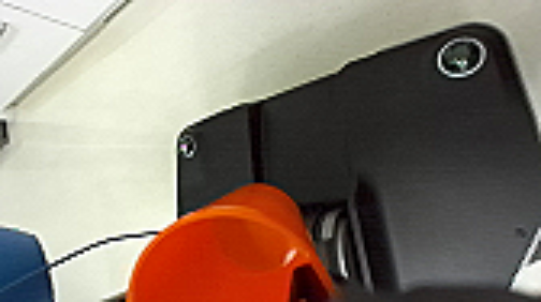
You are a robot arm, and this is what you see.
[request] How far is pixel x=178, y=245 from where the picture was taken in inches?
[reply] Somewhere near 5.9 in.
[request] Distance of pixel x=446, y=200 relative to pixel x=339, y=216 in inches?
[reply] Around 5.5 in, point to point.
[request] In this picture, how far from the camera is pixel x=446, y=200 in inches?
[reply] Looks like 15.1 in.
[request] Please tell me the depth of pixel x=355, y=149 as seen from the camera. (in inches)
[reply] Estimated at 17.5 in.
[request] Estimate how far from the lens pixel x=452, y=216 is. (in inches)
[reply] Roughly 14.9 in from the viewpoint.
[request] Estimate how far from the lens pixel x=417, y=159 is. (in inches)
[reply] Depth: 15.9 in.
